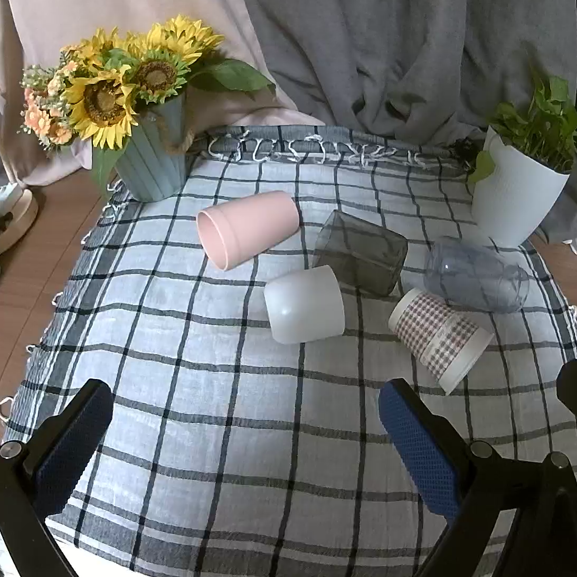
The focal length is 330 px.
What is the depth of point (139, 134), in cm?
36.9
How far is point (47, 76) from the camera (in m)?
0.277
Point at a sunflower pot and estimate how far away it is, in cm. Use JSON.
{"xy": [150, 168], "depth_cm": 42.6}
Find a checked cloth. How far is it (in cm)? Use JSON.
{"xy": [247, 470], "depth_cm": 24.4}
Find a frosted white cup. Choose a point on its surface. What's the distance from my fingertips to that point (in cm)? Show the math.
Where the fingertips would meet: at (244, 373), depth ≈ 13.1 cm
Frosted white cup: at (303, 301), depth ≈ 27.6 cm
Ahead = object depth - fingertip depth = 27.6 - 13.1 = 14.5 cm
Right of the fingertips ≈ 5.0 cm
Down from the fingertips ≈ -2.5 cm
Straight-line distance = √(ahead² + right² + down²) = √(14.5² + 5.0² + (-2.5)²) = 15.5 cm
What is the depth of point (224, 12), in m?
0.350
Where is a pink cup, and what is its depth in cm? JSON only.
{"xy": [236, 229], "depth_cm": 33.5}
